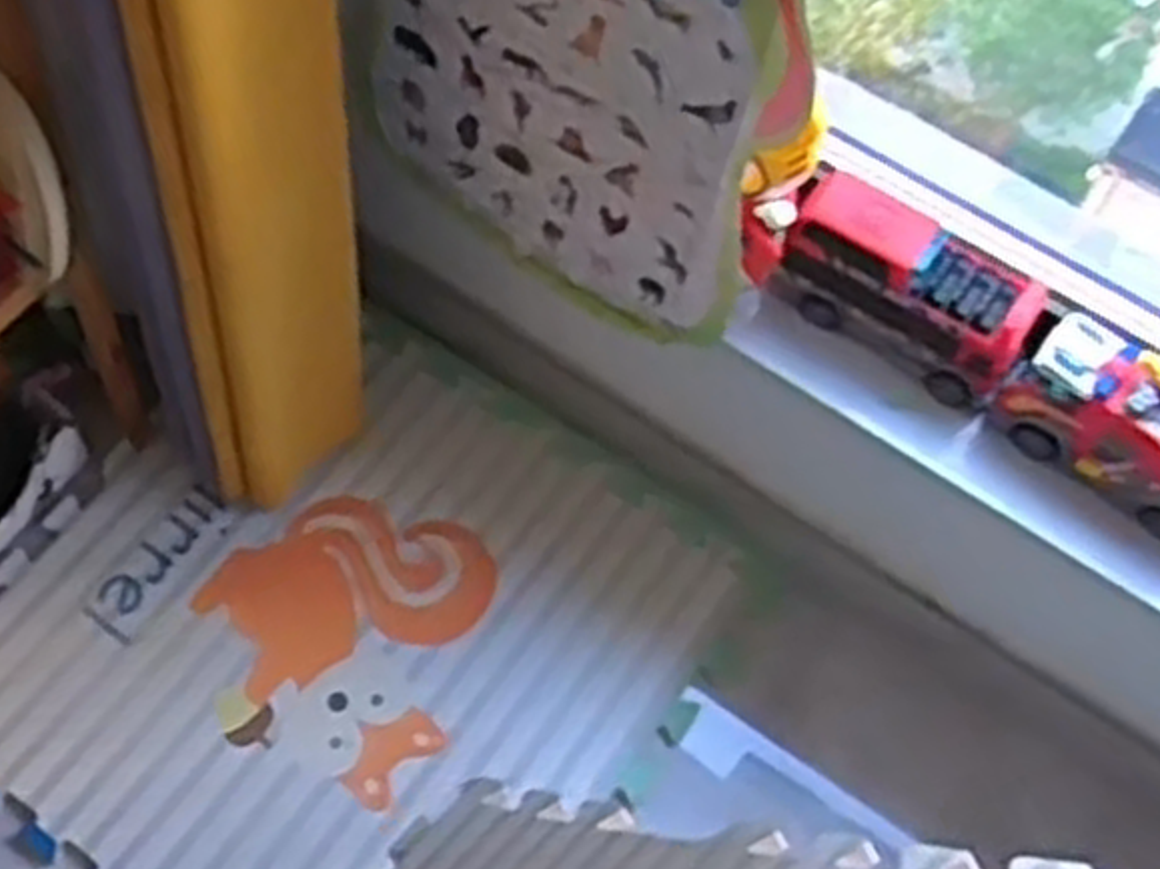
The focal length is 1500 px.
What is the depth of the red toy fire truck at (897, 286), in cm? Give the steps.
Edge pixels: (791, 223), (1020, 360)
Actual size ≈ 20.7 cm
Apparent size = √((1020 − 791)² + (360 − 223)²) = 267 px
Depth = focal length × actual size ÷ apparent size = 1500 × 20.7 ÷ 267 = 116.3 cm
